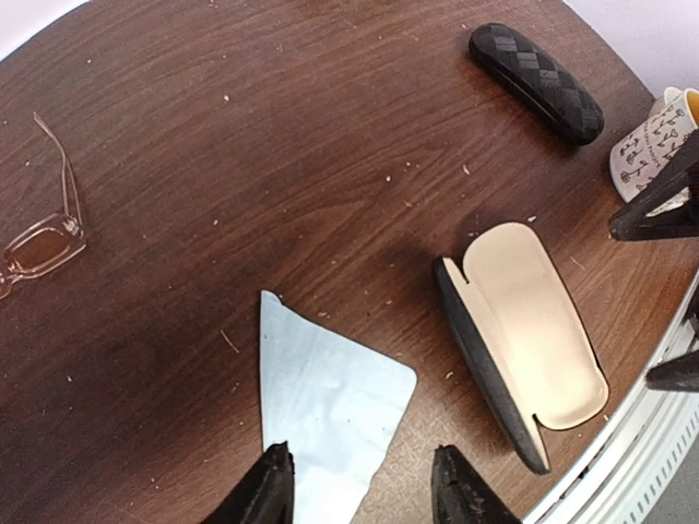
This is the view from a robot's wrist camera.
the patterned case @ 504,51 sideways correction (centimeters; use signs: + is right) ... 13.4
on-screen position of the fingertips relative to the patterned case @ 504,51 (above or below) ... below
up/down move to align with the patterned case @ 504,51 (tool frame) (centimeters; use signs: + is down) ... -16.0
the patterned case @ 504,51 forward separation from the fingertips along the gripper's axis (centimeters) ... 28.9
